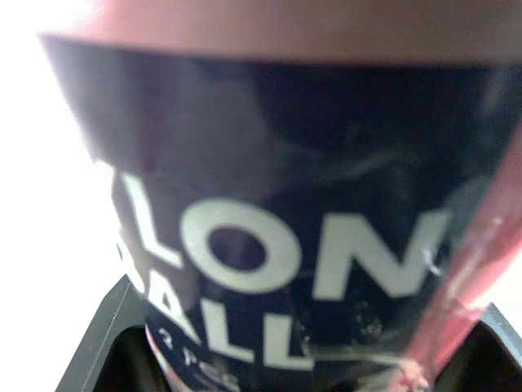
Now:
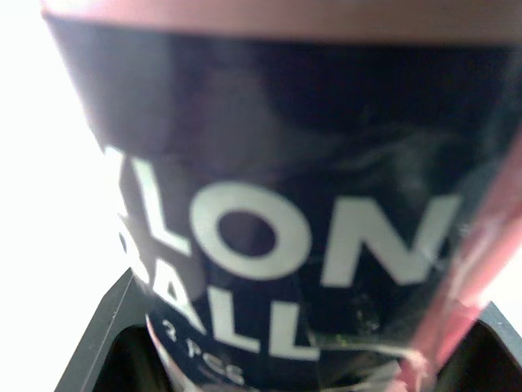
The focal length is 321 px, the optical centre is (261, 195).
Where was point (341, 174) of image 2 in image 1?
moved
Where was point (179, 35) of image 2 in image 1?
moved
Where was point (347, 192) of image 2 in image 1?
moved
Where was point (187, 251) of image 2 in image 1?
moved
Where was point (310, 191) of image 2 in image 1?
moved
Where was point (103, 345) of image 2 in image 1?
on the gripper
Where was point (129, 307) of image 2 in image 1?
on the gripper
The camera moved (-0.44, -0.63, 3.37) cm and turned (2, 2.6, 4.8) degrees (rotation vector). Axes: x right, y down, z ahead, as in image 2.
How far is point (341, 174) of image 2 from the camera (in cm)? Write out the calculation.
Match in image 1: it moved, so can't triangulate
Depth by eye ≈ 3.7 cm
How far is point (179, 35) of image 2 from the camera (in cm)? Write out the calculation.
Match in image 1: it moved, so can't triangulate
Depth by eye ≈ 3.3 cm
